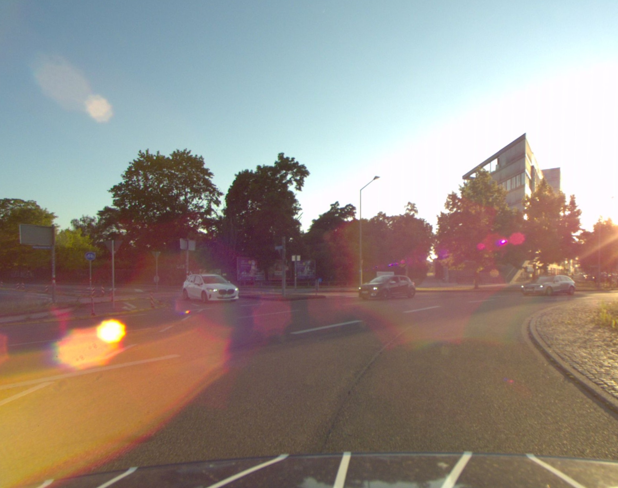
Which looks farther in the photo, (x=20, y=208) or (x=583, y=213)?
(x=20, y=208)

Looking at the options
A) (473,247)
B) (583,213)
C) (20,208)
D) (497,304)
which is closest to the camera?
(497,304)

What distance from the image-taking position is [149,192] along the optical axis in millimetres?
51089

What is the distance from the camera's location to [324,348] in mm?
7685

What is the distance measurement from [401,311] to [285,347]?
7.77 metres

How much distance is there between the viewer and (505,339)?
7.92m

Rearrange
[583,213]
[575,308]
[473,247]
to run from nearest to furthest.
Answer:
1. [575,308]
2. [473,247]
3. [583,213]

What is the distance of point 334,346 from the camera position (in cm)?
787

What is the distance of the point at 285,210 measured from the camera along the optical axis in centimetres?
4582

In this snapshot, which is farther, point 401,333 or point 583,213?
point 583,213

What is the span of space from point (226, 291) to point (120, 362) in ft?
40.1

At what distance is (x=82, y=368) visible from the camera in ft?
22.4

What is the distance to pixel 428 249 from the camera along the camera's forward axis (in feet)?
112

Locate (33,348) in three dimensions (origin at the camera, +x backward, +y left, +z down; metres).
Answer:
(-8.91, 6.34, 2.47)

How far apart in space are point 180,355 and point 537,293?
24.9 m

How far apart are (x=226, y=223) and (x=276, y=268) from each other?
7.91m

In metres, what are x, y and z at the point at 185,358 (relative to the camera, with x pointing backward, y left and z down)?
(-7.28, 2.43, 2.30)

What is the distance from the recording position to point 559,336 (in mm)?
7820

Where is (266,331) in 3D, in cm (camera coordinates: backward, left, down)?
(-1034, 117, 254)

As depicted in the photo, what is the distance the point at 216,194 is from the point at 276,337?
184ft

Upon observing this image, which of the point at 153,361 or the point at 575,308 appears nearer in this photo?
the point at 153,361

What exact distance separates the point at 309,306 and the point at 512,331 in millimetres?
10674

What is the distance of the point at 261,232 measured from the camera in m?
45.4
